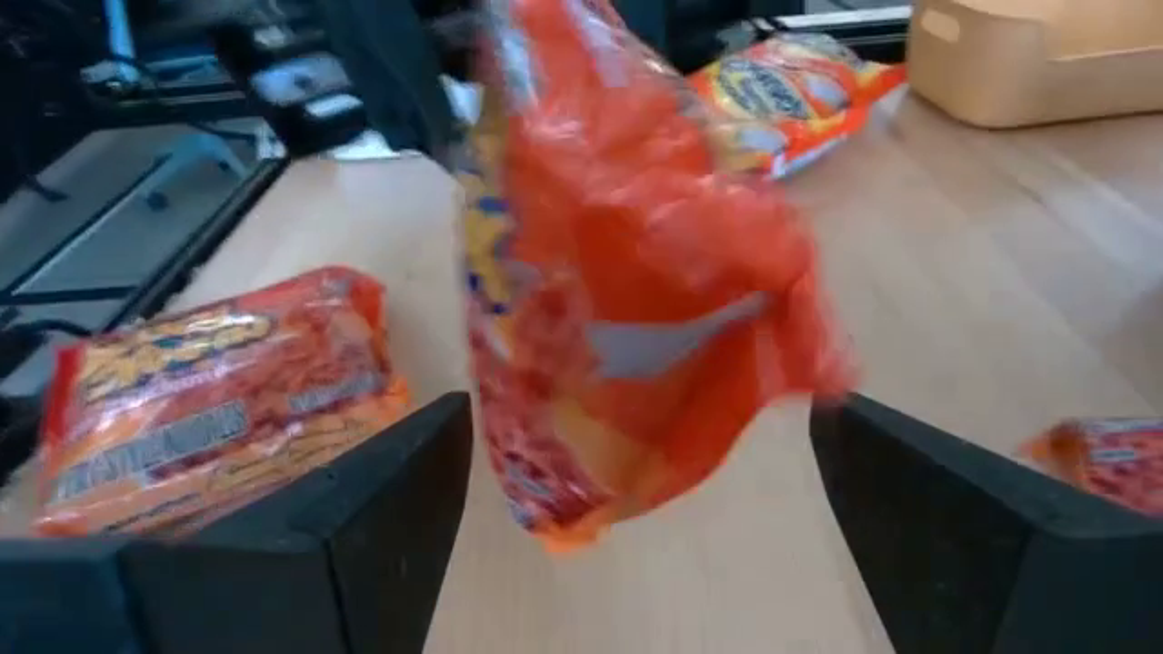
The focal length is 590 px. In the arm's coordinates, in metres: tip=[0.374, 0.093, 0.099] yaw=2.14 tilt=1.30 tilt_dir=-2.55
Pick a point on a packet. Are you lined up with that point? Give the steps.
Packet: pixel (618, 273)
Spot straight below the gripper: (635, 428)
Gap right in the image: about -0.001 m
Gap up in the image: about 0.001 m
Image right, in the arm's axes = (cos(yaw), sin(yaw)) = (cos(2.14), sin(2.14)) = (-0.539, 0.842)
Image up, in the arm's axes = (-sin(yaw), cos(yaw)) = (-0.842, -0.539)
Move = gap right * image right + gap up * image up = -0.001 * (-0.539, 0.842) + 0.001 * (-0.842, -0.539) = (0.000, -0.001) m
Target = tip + move = (0.374, 0.093) + (0.000, -0.001) = (0.374, 0.092) m
Length of the move = sqrt(0.000^2 + (-0.001)^2) = 0.001 m
Lined up (within 0.02 m)? 0.001 < 0.02, so yes
